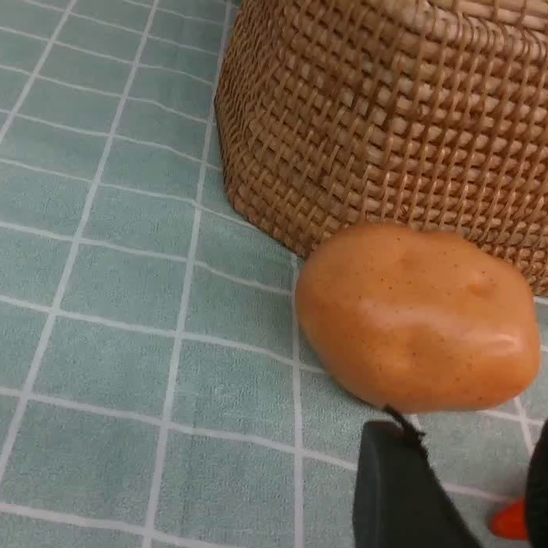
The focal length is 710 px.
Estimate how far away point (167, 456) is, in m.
0.232
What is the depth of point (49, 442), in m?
0.226
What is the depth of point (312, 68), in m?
0.280
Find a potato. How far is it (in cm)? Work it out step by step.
Pixel: (416, 318)
Opposite edges: (298, 318), (535, 318)
Apparent size = 535 − 298 = 237 px
Physical size ≈ 8.0 cm
Depth = focal length × physical size ÷ apparent size = 710 × 8.0 ÷ 237 = 24.0 cm
